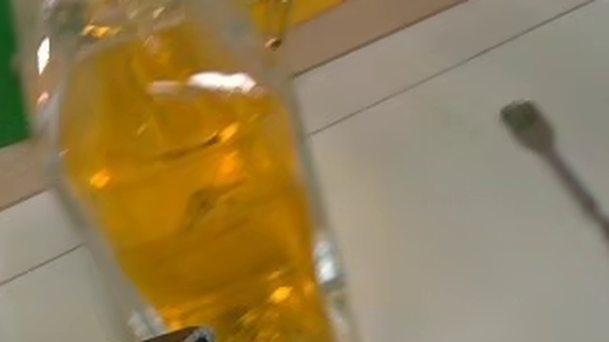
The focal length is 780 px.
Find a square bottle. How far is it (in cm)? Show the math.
Position in the image: (199, 221)
Edges: (61, 197), (299, 124)
Apparent size = √((299 − 61)² + (197 − 124)²) = 249 px
Actual size ≈ 5.5 cm
Distance from the camera = focal length × actual size / apparent size = 780 × 5.5 / 249 = 17.2 cm
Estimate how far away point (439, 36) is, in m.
0.375
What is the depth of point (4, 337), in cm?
28.2
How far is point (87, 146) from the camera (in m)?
0.169
